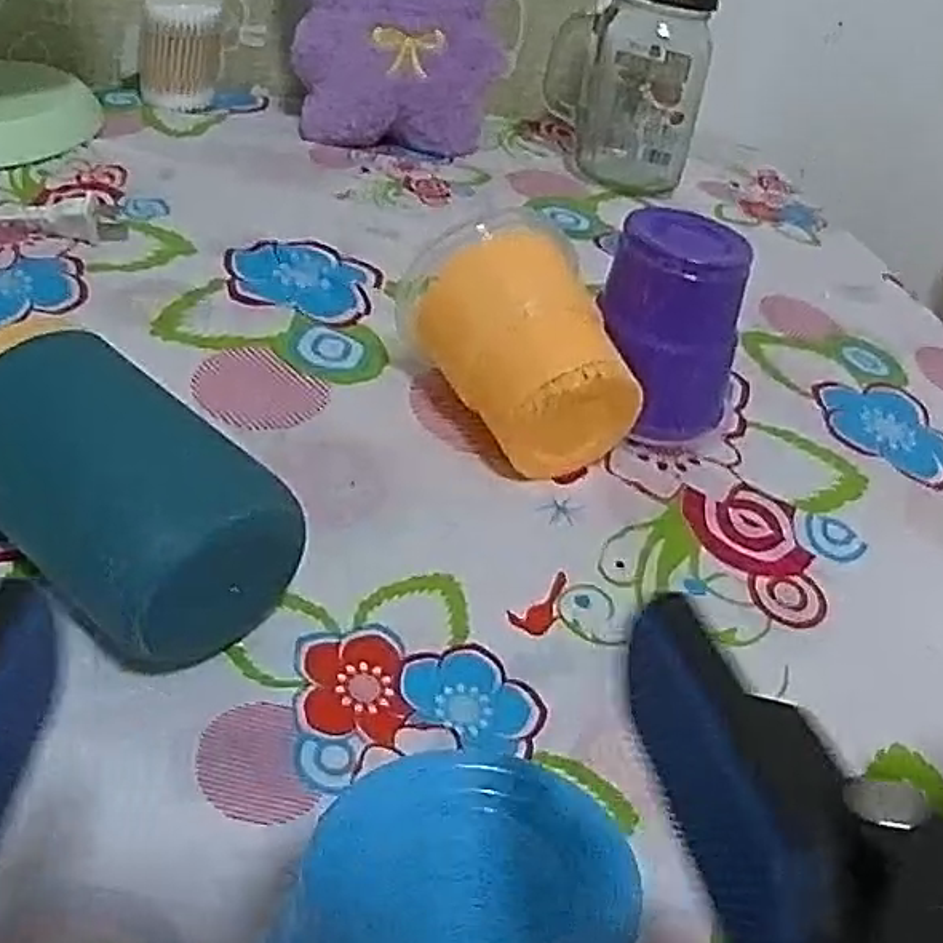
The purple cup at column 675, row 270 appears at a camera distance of 14 inches.
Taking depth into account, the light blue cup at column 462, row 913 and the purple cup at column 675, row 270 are 11 inches apart.
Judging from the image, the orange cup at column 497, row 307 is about 4 inches long.
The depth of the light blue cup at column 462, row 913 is 5 inches.
